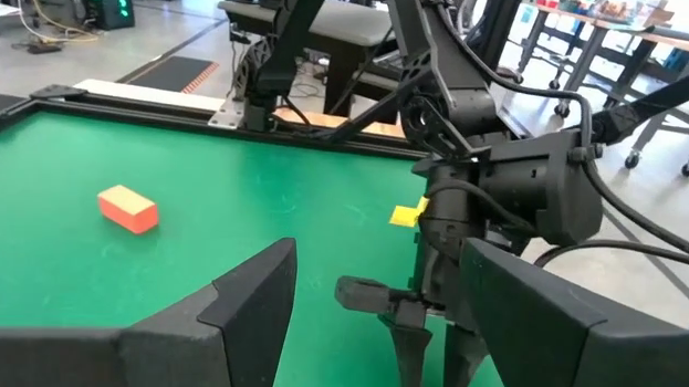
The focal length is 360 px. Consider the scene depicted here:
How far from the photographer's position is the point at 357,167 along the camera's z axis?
0.636 meters

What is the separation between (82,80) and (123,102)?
2.894 m

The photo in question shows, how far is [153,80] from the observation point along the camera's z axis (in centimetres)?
304.9

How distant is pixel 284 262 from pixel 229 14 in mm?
1091

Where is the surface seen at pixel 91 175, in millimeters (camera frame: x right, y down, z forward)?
(-353, -25, 496)

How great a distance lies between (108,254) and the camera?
38.6cm

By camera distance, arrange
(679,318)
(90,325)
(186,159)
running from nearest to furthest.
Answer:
(90,325) → (186,159) → (679,318)

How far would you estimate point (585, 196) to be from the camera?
221mm

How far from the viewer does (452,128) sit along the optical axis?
27.1cm

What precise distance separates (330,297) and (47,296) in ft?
0.887

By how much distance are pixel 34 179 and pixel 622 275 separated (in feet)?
8.131

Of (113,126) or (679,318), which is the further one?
(679,318)

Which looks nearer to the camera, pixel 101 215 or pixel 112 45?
pixel 101 215

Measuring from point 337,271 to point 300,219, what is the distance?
0.336ft

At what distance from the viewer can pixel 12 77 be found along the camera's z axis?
2.730m

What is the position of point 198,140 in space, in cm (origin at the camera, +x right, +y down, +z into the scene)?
(-25.3, -9.1, 62.1)

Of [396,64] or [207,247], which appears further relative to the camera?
[396,64]

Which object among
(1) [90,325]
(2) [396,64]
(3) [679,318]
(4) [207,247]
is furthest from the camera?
(3) [679,318]

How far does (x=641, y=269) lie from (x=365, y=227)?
2297 millimetres

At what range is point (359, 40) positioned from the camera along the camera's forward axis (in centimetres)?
89.7

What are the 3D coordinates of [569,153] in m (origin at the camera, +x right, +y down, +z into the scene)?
(0.135, -0.024, 0.213)

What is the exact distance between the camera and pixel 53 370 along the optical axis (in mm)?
36

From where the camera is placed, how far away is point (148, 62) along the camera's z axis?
11.189 feet
